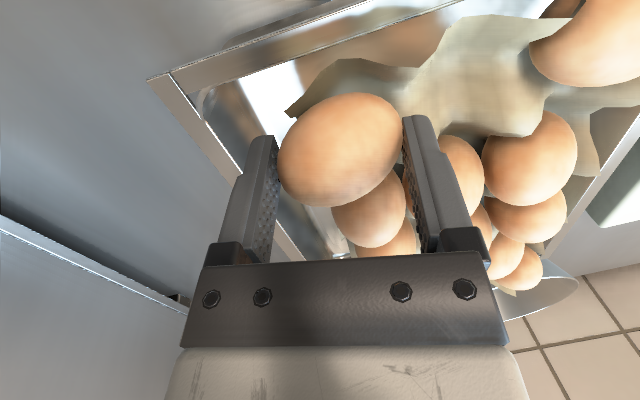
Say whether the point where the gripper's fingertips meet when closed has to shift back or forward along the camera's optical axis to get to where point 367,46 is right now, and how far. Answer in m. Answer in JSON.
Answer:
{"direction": "forward", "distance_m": 0.058}

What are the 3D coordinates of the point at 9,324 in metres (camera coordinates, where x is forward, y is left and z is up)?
(0.221, 0.231, -0.093)

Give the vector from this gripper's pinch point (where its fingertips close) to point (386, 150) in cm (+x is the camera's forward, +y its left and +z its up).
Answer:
(-2.1, -1.6, -0.8)

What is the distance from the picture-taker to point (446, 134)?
0.574 ft

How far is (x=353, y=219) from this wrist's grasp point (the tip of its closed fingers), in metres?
0.041

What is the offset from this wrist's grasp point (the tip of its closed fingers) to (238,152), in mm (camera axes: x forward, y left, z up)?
(50, 57, 3)

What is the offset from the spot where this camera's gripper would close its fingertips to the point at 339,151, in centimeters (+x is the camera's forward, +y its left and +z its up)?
(-2.7, 0.1, -0.9)

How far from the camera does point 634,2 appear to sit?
9.7 centimetres

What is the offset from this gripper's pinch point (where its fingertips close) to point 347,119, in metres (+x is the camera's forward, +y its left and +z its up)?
(-0.025, -0.002, 0.002)

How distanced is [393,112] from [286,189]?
5.0cm

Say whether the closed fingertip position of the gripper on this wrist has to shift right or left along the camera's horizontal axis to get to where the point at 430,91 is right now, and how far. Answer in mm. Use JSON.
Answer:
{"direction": "right", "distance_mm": 46}

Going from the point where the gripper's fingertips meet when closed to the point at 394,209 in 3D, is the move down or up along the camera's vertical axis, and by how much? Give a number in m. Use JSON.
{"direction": "down", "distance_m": 0.030}

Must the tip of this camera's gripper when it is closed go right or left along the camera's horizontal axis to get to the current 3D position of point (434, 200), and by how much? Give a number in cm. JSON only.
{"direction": "right", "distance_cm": 2.6}

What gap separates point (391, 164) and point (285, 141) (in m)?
0.041

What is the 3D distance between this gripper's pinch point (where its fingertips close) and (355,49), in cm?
9.2

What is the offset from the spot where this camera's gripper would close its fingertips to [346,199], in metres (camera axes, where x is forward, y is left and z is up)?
(-0.014, -0.002, -0.025)

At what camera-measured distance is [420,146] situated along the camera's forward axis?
0.341 feet

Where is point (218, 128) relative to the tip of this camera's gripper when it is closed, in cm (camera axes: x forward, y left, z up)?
(3.1, 6.2, 1.3)

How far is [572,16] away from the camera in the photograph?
10.0 cm

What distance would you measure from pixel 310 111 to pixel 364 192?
0.037 metres
